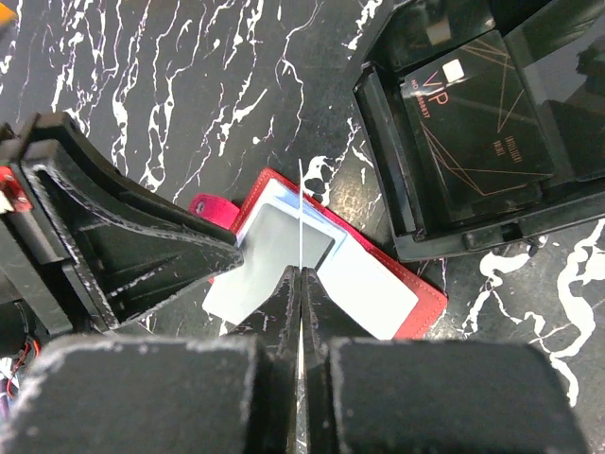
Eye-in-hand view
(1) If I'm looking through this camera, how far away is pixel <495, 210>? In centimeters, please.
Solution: 20.3 centimetres.
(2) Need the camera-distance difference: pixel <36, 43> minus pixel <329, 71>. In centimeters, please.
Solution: 14.4 centimetres.
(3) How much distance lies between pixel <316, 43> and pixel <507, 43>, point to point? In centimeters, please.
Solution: 12.4 centimetres.
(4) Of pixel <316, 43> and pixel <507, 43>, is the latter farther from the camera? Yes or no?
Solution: No.
